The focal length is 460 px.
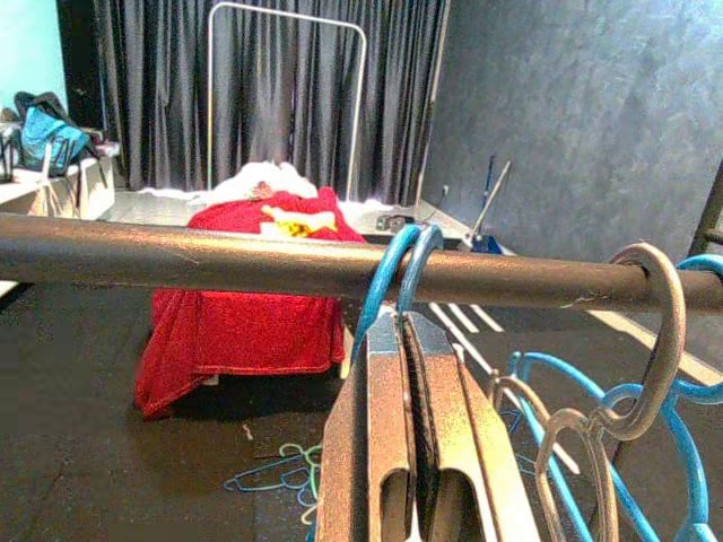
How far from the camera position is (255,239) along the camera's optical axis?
0.131 metres

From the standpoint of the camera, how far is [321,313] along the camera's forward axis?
127.2 cm

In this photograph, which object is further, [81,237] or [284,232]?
[284,232]

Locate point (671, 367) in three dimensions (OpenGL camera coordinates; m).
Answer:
(0.090, -0.032, -0.132)

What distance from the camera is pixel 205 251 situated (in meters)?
0.126

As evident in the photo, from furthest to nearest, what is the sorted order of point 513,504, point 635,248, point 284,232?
point 284,232 → point 635,248 → point 513,504

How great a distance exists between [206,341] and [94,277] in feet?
3.815

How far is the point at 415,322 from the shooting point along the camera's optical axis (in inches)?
4.09

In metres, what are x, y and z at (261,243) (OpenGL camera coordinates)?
(-0.029, 0.004, -0.130)

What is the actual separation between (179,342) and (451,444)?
131.6 cm

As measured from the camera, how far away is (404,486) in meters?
0.065

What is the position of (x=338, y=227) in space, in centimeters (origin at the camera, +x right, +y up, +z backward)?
(-7.7, 10.4, -150.8)

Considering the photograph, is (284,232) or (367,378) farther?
(284,232)

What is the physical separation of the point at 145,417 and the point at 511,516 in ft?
4.866

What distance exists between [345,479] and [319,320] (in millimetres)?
1223

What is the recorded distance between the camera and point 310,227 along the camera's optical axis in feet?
4.701

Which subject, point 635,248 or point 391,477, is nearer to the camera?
point 391,477

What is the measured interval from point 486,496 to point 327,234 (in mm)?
1343

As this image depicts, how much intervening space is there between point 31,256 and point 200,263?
4.2 centimetres

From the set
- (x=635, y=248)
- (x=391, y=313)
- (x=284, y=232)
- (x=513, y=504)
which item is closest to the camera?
(x=513, y=504)

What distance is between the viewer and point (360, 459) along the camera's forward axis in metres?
0.068

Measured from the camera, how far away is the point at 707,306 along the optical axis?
0.505 feet

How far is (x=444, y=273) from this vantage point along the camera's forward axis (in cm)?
13.7
